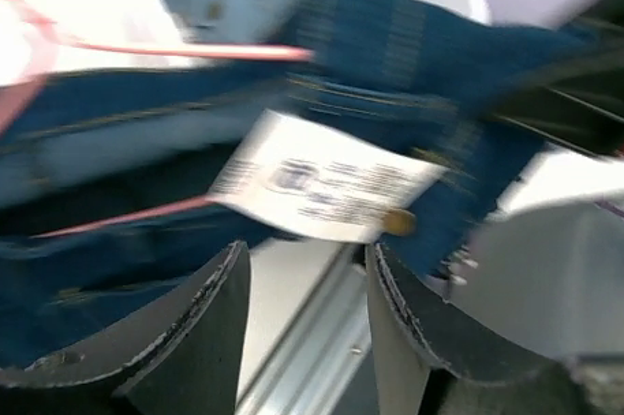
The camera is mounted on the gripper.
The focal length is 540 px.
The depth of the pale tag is 24 centimetres.
